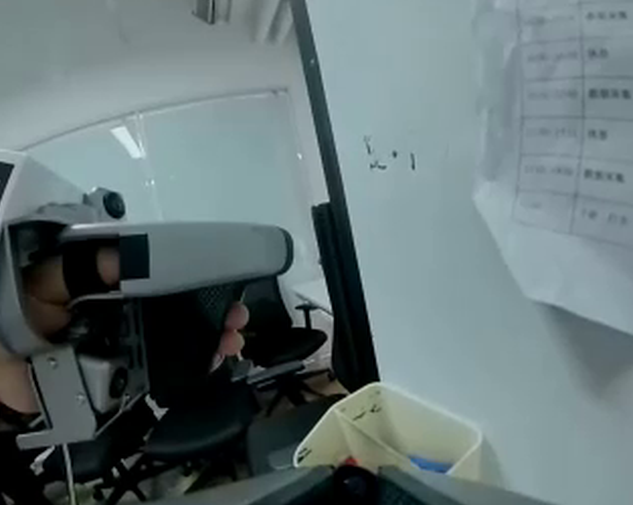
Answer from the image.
The spot at pixel <559, 106> is how far from the spot at pixel <352, 87>, in inches? Return JSON.

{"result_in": 5.6}

Where along the depth axis is the spot at pixel <631, 380>, counting from the camera, in inches? Return JSON.

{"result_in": 3.3}

Please determine whether the spot at pixel <559, 106> is closer to the camera than the spot at pixel <352, 87>. Return JSON.

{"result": true}

